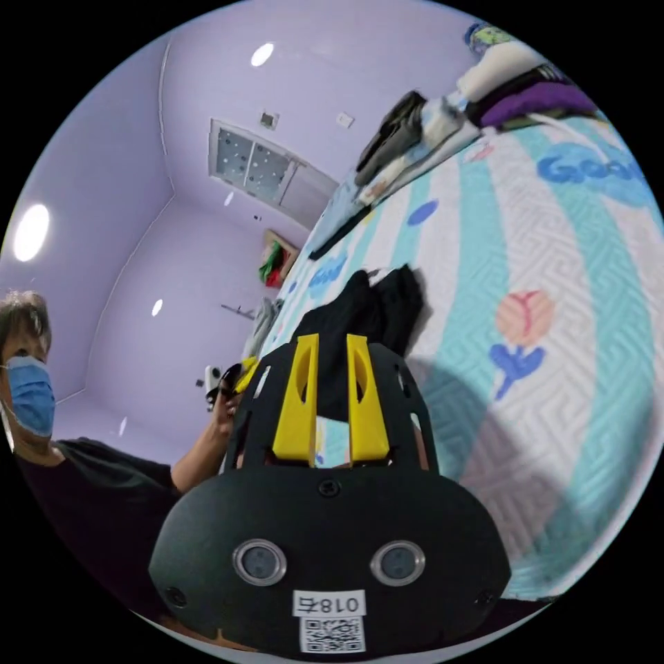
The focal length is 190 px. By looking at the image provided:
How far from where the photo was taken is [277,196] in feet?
5.62

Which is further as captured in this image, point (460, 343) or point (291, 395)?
point (460, 343)

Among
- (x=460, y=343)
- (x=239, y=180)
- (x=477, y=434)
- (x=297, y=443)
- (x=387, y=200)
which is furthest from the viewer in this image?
(x=239, y=180)

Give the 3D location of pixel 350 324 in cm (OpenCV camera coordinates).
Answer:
(2.2, -1.8, 25.6)

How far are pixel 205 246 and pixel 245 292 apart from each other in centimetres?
91.0

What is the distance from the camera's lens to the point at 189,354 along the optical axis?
215.8 cm

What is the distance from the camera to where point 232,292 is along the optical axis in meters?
2.39

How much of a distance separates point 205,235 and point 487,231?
313.3cm

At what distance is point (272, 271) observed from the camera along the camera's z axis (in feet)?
7.70

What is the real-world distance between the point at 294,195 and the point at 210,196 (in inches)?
53.27

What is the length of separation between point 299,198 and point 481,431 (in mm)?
2214

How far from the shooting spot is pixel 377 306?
25.0 centimetres

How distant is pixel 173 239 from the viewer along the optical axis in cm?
197.0

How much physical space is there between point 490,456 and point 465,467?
20 millimetres

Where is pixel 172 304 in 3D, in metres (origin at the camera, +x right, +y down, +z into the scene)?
(-2.135, -0.444, 2.034)

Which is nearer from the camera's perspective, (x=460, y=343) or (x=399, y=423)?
(x=399, y=423)

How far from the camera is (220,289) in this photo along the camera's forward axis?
2.32m

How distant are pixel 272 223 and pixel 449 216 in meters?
2.50

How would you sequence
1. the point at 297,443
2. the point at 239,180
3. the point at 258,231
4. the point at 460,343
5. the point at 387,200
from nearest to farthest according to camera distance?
the point at 297,443
the point at 460,343
the point at 387,200
the point at 239,180
the point at 258,231

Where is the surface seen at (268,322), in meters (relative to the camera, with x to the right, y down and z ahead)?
(-0.289, -0.070, 0.836)

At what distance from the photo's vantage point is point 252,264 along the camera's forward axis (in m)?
2.49

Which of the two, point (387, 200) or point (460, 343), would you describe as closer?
point (460, 343)

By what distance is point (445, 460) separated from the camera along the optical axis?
116 millimetres
